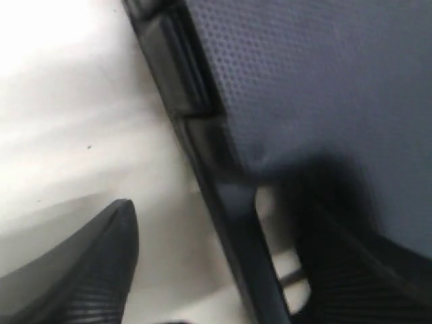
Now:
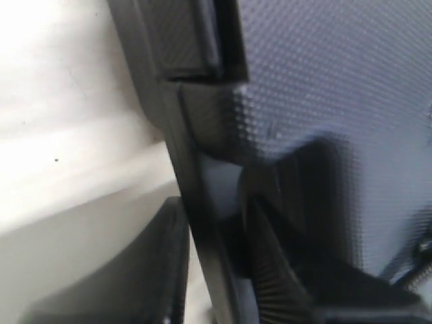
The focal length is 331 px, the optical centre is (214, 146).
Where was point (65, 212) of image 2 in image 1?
[72, 196]
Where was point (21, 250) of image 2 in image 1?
[33, 228]
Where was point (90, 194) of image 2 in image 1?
[95, 179]
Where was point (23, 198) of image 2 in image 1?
[33, 181]
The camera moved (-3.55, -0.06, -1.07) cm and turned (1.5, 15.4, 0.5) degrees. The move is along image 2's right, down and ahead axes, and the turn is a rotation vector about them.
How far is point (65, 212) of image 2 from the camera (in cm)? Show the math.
Same point in image 1: (72, 196)
Lens distortion: small
Without the rotation = (72, 196) rotated by (-1.5, -15.4, -0.5) degrees = (-51, 217)
Disparity in x = -51 - 65 = -116 px
Pixels from centre = -51 - 214 = -265 px
Depth = (focal length * move right - pixels from centre * move ahead) / disparity = (331 * (-3.55) - (-265) * (-1.07)) / (-116) = (-1175.05 - 283.55) / (-116) = -1458.6 / (-116) = 12.6 cm
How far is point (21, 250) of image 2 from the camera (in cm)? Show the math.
Same point in image 1: (33, 228)
Lens distortion: small
Without the rotation = (33, 228) rotated by (-1.5, -15.4, -0.5) degrees = (-108, 259)
Disparity in x = -108 - 21 = -129 px
Pixels from centre = -108 - 214 = -322 px
Depth = (focal length * move right - pixels from centre * move ahead) / disparity = (331 * (-3.55) - (-322) * (-1.07)) / (-129) = (-1175.05 - 344.54) / (-129) = -1519.59 / (-129) = 11.8 cm
